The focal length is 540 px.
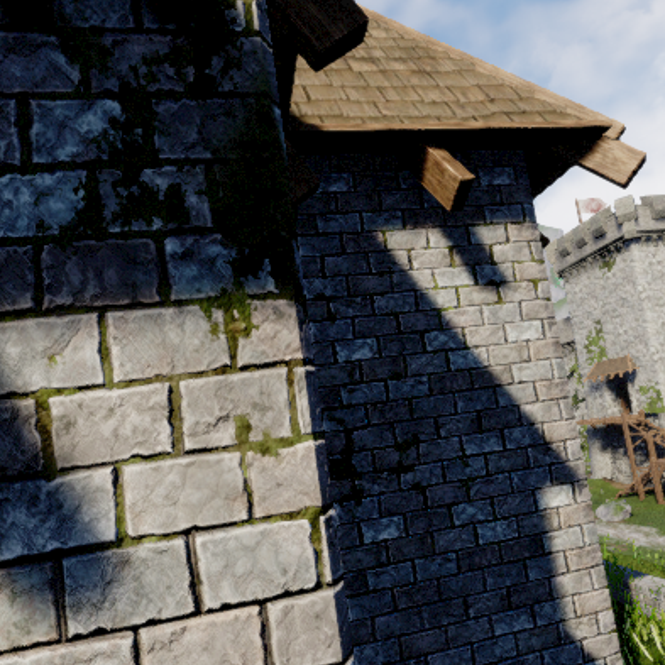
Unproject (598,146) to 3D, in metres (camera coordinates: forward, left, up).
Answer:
(4.83, -2.37, 1.64)

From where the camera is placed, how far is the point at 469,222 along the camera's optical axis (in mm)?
5007

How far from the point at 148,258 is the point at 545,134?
4290 millimetres

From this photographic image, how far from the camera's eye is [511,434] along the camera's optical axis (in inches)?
183

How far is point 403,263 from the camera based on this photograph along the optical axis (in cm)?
482

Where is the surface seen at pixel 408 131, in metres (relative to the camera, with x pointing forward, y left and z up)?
(4.42, -0.62, 1.60)

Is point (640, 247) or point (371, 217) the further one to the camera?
point (640, 247)

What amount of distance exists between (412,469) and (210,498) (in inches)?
133

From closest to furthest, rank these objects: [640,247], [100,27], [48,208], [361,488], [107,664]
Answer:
1. [107,664]
2. [48,208]
3. [100,27]
4. [361,488]
5. [640,247]

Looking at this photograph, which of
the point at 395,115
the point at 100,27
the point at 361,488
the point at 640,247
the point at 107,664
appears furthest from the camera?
the point at 640,247

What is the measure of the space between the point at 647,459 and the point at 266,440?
49171 mm

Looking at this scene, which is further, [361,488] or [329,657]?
[361,488]

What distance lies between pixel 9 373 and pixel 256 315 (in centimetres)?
58

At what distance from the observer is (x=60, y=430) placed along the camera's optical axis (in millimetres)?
1277

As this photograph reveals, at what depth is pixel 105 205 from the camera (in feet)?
4.60

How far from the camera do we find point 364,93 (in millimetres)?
4886

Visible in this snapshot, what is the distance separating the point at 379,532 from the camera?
4305 millimetres

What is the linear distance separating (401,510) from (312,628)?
3.25 m

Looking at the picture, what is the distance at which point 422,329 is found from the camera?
4.72 metres

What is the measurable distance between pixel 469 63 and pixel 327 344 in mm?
3293

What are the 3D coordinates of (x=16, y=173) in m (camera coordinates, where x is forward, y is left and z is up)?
(1.38, 0.77, 0.38)

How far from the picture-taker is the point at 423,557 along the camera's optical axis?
4320mm

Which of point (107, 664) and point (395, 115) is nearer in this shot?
point (107, 664)
